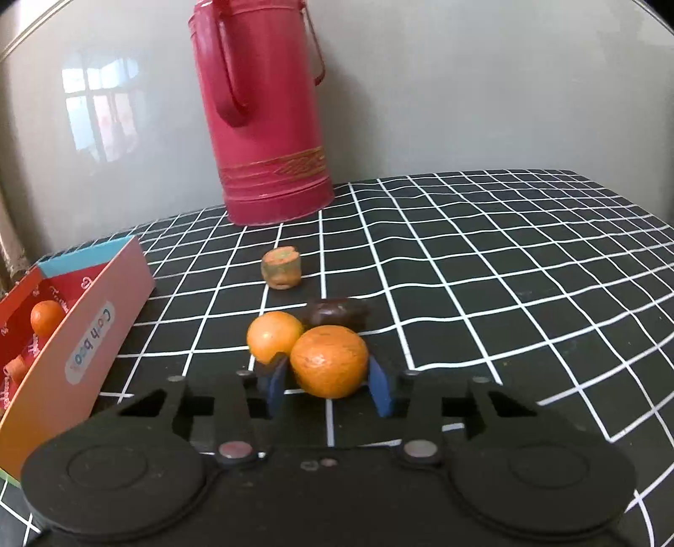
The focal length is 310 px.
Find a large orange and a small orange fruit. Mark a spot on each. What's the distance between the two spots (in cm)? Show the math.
Large orange: pixel (328, 357), depth ~ 13.2 cm
Small orange fruit: pixel (274, 331), depth ~ 16.1 cm
Gap across the image ~ 2.9 cm
Depth gap = 16.1 - 13.2 = 2.9 cm
Total distance = sqrt(gap across the image**2 + depth gap**2) = sqrt(2.9**2 + 2.9**2) = 4.1 cm
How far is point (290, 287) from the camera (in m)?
0.244
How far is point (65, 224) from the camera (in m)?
0.473
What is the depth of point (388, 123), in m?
0.436
